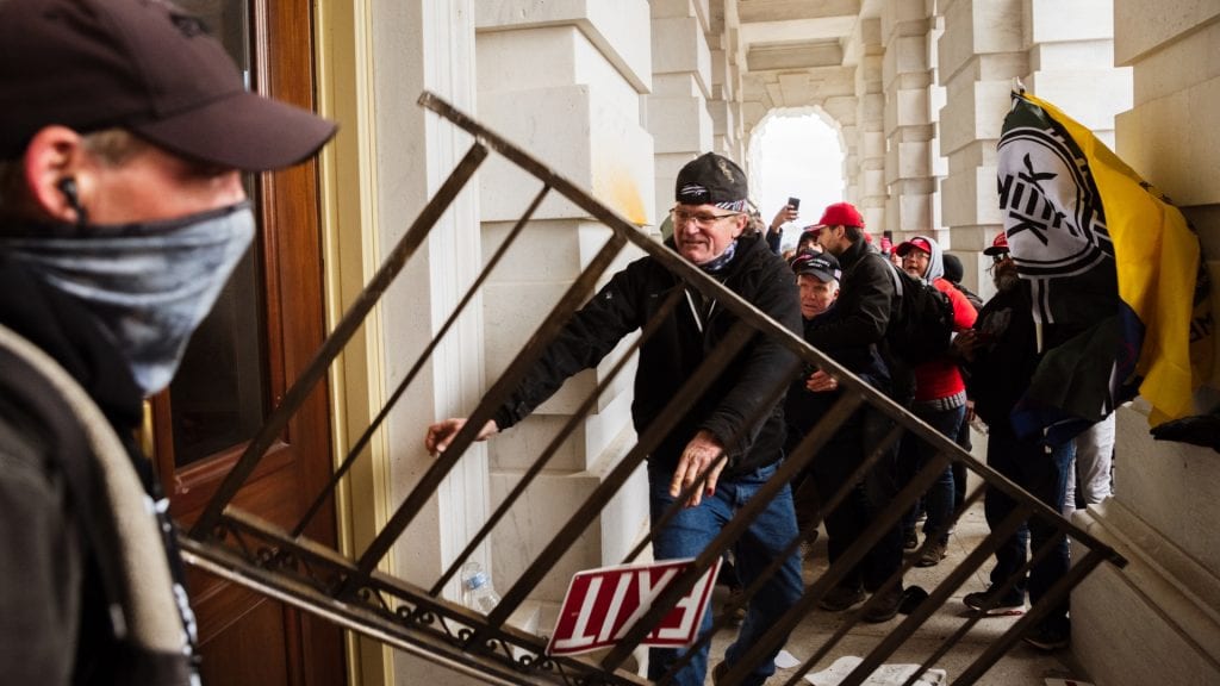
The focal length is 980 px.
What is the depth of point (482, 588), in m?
3.119
